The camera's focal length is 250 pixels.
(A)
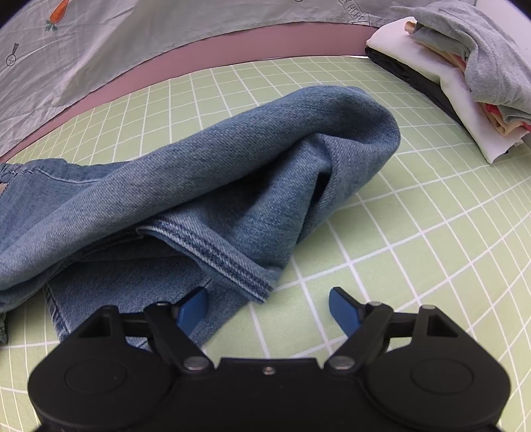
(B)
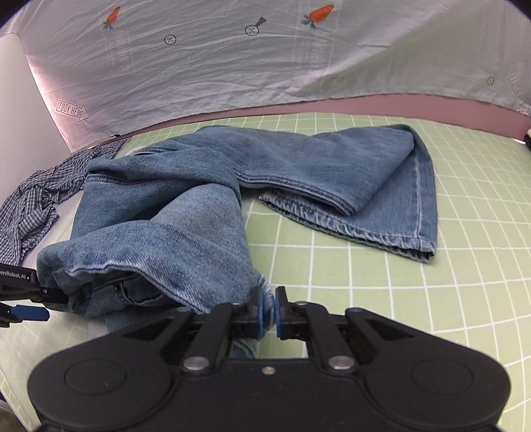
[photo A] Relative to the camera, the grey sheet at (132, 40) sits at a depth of 28 cm.
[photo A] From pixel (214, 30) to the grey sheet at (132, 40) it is 15 cm.
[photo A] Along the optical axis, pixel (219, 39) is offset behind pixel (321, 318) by 19 cm.
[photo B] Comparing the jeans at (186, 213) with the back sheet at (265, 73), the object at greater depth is the back sheet.
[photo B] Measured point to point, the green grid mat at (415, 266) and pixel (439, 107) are 45 cm apart.
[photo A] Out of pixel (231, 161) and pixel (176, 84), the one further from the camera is pixel (176, 84).
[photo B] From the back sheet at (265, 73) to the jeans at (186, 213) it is 44 cm.
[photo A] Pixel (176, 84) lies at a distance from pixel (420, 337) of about 45 cm.
